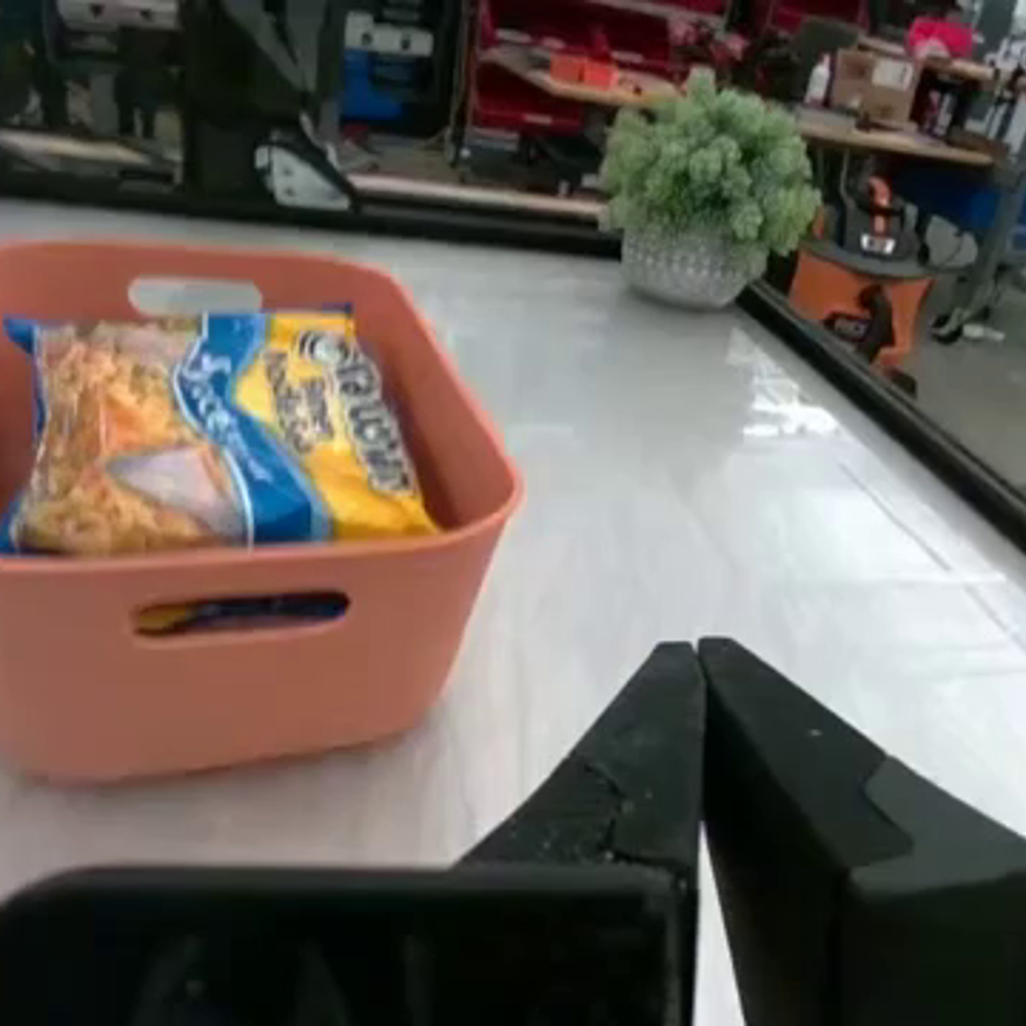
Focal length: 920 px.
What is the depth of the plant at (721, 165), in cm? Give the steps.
Physical size: about 13.9 cm
Endpoints: (610, 134), (816, 192)
Apparent size = sqrt((816 - 610)^2 + (192 - 134)^2) = 214 px
Distance = focal length * physical size / apparent size = 920 * 13.9 / 214 = 59.8 cm
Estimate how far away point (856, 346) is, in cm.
269.6
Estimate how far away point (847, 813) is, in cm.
6.5
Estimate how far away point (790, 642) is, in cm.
33.9
